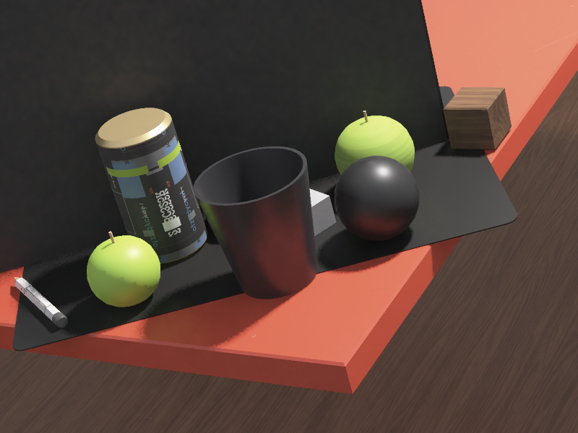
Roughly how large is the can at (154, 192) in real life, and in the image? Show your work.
True size ~ 13.3 cm
Endpoints: (127, 112), (177, 261)
Size in pixels = sqrt((177 - 127)**2 + (261 - 112)**2) = 157 px
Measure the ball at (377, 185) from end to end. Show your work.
True size ~ 6.8 cm
Endpoints: (377, 155), (377, 240)
Size in pixels = 240 - 155 = 85 px
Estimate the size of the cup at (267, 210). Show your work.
True size ~ 12.1 cm
Endpoints: (238, 152), (305, 285)
Size in pixels = sqrt((305 - 238)**2 + (285 - 152)**2) = 149 px
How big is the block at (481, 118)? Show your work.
True size ~ 6.0 cm
Endpoints: (445, 118), (509, 118)
Size in pixels = 509 - 445 = 64 px
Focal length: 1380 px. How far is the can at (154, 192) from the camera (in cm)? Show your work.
Depth = focal length * true size / size in pixels = 1380 * 13.3 / 157 = 116.9 cm
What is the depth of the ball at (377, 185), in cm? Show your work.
Depth = focal length * true size / size in pixels = 1380 * 6.8 / 85 = 110.4 cm
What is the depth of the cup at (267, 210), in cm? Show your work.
Depth = focal length * true size / size in pixels = 1380 * 12.1 / 149 = 112.1 cm
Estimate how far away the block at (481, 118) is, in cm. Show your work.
Depth = focal length * true size / size in pixels = 1380 * 6.0 / 64 = 129.4 cm
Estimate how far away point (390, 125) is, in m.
1.17
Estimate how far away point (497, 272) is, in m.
2.59
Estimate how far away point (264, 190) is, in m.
1.12
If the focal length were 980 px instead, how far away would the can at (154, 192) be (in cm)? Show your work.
Depth = focal length * true size / size in pixels = 980 * 13.3 / 157 = 83.0 cm
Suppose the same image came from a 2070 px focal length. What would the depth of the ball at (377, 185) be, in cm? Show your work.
Depth = focal length * true size / size in pixels = 2070 * 6.8 / 85 = 165.6 cm
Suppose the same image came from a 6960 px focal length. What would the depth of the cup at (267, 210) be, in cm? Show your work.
Depth = focal length * true size / size in pixels = 6960 * 12.1 / 149 = 565.2 cm
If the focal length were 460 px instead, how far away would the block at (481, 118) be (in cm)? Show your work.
Depth = focal length * true size / size in pixels = 460 * 6.0 / 64 = 43.1 cm
